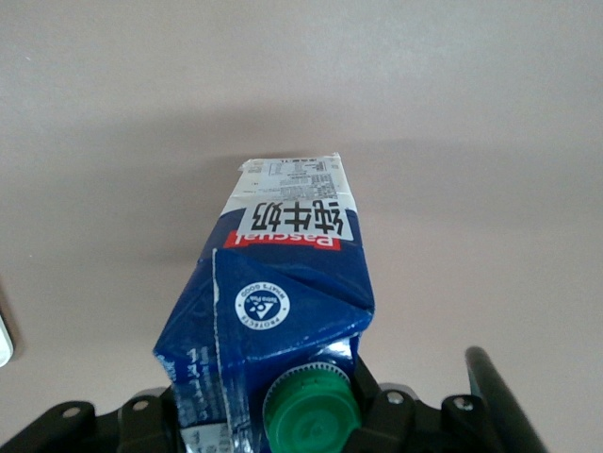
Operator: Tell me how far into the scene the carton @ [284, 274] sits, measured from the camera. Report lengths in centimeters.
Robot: From the viewpoint of this photo, the carton @ [284, 274] is 13.0 centimeters away.
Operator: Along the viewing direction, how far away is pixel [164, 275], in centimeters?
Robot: Along the camera's viewing axis, pixel [164, 275] is 44.6 centimeters out.
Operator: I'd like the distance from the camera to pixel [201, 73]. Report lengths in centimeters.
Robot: Pixel [201, 73] lies at roughly 36.2 centimeters from the camera.
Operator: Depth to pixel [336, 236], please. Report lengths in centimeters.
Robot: Pixel [336, 236] appears at a camera distance of 15.8 centimeters.
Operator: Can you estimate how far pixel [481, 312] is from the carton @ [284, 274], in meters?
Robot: Straight-line distance, the carton @ [284, 274] to pixel [481, 312]: 0.415 meters.
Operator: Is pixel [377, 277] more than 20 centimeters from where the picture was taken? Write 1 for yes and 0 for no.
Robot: 1
